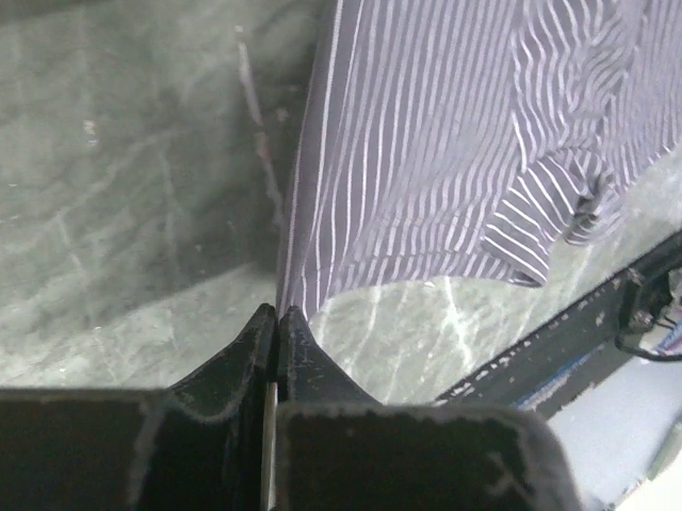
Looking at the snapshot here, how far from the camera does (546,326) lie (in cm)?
33.4

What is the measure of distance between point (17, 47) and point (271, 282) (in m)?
0.108

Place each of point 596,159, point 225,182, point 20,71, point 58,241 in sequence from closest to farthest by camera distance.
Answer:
point 20,71
point 58,241
point 225,182
point 596,159

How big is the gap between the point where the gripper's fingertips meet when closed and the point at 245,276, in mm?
28

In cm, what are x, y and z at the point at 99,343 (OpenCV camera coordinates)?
(-8.0, 2.9, 14.5)

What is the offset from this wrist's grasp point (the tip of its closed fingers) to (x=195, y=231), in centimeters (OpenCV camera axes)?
(-2.9, -2.6, 0.2)

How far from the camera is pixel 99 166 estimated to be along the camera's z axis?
4.89 inches

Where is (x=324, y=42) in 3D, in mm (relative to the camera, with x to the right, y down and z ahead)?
(-6, -69, 149)

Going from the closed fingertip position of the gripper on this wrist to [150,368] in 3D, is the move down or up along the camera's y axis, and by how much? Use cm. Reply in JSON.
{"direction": "down", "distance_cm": 2.3}

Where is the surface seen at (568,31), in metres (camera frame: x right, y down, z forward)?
(0.099, -0.098, 0.209)

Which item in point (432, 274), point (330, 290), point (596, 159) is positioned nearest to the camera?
point (330, 290)

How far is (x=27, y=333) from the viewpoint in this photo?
0.428ft

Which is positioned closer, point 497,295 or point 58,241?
point 58,241

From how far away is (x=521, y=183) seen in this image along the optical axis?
0.231m

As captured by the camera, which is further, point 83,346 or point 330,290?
point 330,290

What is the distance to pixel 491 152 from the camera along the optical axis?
21.3cm

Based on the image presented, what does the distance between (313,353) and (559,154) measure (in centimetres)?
19.5

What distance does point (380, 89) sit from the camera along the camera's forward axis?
0.168 meters

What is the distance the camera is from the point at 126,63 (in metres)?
0.118

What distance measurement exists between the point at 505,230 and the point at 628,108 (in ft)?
0.342

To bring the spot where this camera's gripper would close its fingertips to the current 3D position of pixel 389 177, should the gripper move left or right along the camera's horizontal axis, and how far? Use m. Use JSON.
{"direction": "right", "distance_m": 0.038}

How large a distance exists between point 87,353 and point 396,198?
5.09 inches

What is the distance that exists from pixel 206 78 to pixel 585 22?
6.95 inches

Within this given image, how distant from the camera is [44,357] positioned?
0.448ft

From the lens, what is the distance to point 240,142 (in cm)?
14.6

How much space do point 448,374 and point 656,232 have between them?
0.217m
